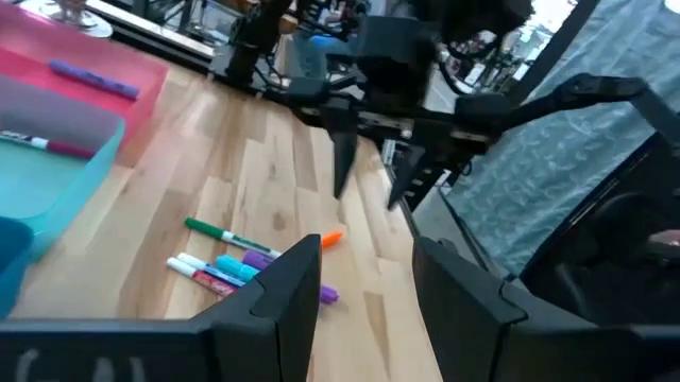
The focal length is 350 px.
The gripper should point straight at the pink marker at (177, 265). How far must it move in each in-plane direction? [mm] 181 millimetres to the left, 136 millimetres down
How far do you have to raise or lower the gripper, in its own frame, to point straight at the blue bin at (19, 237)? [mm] 62 millimetres down
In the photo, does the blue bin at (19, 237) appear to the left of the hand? Yes
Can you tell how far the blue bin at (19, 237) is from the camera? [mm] Approximately 254 millimetres
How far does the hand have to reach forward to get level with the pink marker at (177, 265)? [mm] Approximately 211 millimetres
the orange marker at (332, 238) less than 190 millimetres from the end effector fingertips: No
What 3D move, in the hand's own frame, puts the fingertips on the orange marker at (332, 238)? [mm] 26 millimetres to the left, 176 millimetres down, 352 millimetres forward
